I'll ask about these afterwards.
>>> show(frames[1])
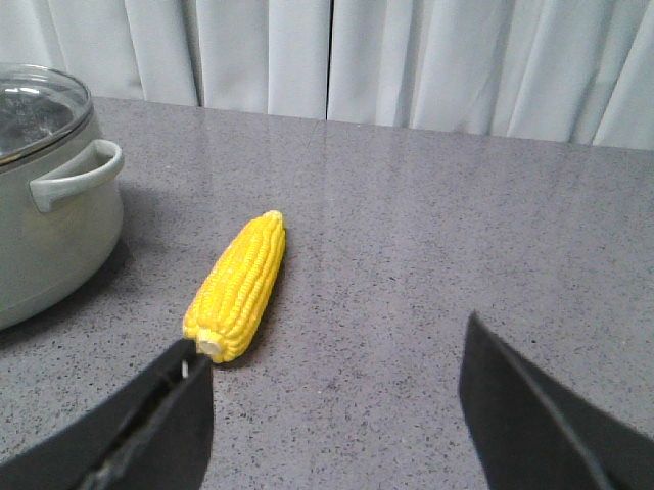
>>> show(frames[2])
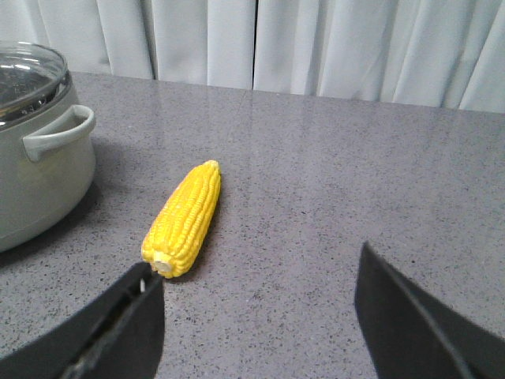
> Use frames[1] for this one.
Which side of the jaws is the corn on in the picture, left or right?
Left.
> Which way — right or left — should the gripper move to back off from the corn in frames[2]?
Right.
